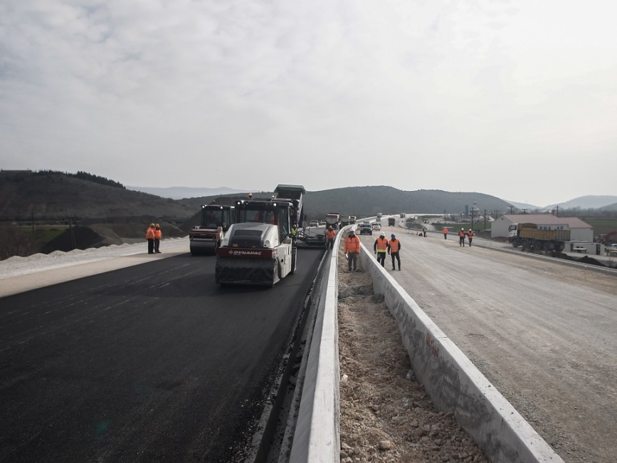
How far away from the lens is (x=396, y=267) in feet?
58.5

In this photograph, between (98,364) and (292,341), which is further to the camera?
(292,341)

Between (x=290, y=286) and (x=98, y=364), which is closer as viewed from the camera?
(x=98, y=364)

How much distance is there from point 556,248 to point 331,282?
4102 centimetres

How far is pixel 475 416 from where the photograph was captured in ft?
11.3

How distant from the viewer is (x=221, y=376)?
5.51 m

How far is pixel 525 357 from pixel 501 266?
47.2ft

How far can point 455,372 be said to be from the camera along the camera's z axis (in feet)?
13.1

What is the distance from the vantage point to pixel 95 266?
18.0 m

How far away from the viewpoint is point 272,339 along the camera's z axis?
23.7 feet

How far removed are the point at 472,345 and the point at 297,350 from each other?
8.90ft

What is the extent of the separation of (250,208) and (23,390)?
997cm

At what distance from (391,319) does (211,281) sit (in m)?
7.11

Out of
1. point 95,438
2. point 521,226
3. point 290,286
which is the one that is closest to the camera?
point 95,438

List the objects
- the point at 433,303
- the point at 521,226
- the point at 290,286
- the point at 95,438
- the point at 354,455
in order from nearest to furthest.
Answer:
1. the point at 354,455
2. the point at 95,438
3. the point at 433,303
4. the point at 290,286
5. the point at 521,226

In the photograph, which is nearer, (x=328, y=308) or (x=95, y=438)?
(x=95, y=438)

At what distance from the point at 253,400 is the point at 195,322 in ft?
12.7

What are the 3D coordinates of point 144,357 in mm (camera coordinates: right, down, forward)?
(-2294, 1779, 6225)

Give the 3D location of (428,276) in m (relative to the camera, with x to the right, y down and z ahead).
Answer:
(4.28, 1.62, 14.99)

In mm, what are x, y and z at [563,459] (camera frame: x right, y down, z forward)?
(2022, 1808, 3232)

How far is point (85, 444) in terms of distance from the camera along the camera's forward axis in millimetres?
3874

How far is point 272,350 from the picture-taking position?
6.65 meters

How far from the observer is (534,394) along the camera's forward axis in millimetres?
4496
